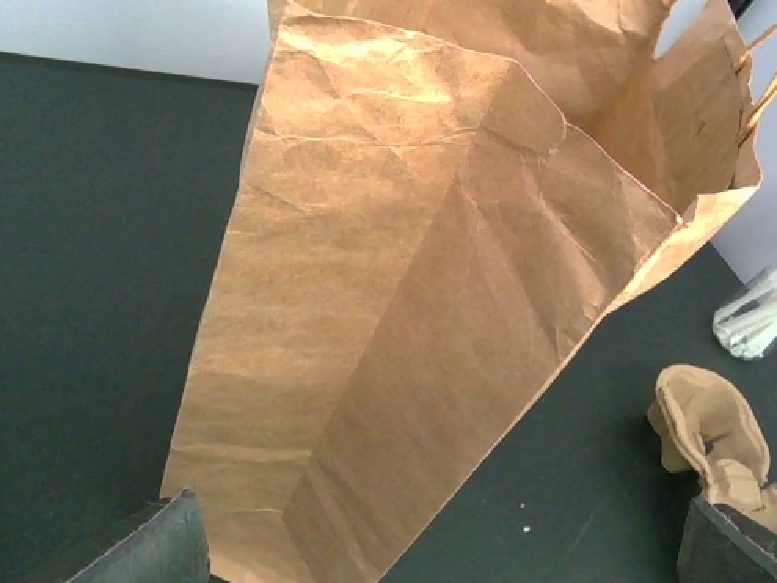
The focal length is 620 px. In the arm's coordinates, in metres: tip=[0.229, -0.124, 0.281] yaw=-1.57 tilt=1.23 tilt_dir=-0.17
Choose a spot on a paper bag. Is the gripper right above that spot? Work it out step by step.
Paper bag: at (476, 168)
Going straight down, the gripper lands: below the image
Gap right in the image ≈ 0.008 m
Gap up in the image ≈ 0.105 m
Image right, in the arm's axes = (cos(yaw), sin(yaw)) = (cos(-1.57), sin(-1.57)) = (0.001, -1.000)
Image up, in the arm's axes = (-sin(yaw), cos(yaw)) = (1.000, 0.001)
Move = gap right × image right + gap up × image up = 0.008 × (0.001, -1.000) + 0.105 × (1.000, 0.001) = (0.105, -0.008) m
Goal = tip + move = (0.229, -0.124) + (0.105, -0.008) = (0.334, -0.132) m
Length of the move = √(0.105² + (-0.008)²) = 0.105 m
Lined up (within 0.02 m)? 0.105 ≥ 0.02, so no
